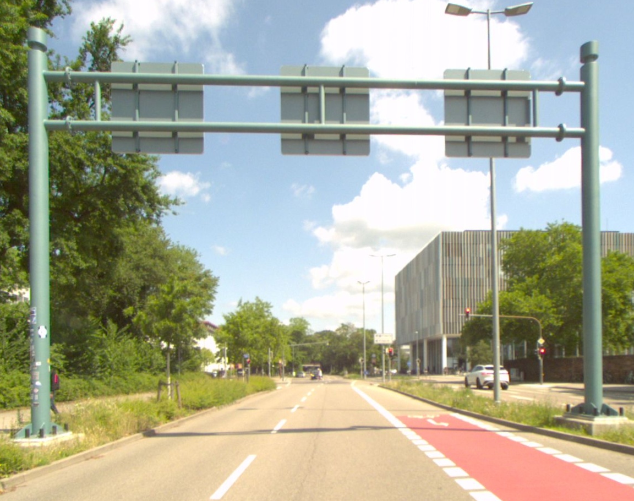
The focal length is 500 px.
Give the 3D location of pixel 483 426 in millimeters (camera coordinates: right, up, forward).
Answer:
(4175, -4362, 11863)

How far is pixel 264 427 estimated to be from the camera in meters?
13.4

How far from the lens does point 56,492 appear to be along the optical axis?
6562 mm

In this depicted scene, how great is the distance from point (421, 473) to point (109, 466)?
5.49 m

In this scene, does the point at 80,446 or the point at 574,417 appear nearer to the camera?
the point at 80,446

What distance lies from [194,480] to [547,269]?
48.3 m

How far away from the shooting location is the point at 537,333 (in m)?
45.4

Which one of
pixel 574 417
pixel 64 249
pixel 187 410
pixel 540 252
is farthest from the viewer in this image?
pixel 540 252

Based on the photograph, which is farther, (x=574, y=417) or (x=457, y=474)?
(x=574, y=417)

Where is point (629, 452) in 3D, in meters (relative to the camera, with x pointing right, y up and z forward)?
(4.97, -3.16, 7.39)

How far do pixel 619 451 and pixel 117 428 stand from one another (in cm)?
995

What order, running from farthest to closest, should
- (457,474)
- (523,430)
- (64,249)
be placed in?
1. (64,249)
2. (523,430)
3. (457,474)

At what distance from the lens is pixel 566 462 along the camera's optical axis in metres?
7.37

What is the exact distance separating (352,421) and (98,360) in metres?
13.7

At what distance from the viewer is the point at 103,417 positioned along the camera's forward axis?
34.6 feet

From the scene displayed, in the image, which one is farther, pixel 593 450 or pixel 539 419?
pixel 539 419

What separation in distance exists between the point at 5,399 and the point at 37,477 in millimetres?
11308

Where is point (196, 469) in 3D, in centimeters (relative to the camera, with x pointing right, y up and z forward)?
(-208, -370, 798)

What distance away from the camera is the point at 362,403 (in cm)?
2032

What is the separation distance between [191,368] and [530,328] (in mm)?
30953

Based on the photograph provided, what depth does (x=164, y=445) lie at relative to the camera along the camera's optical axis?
1061 cm

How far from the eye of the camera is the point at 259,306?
79003 mm

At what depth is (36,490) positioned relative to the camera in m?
6.65
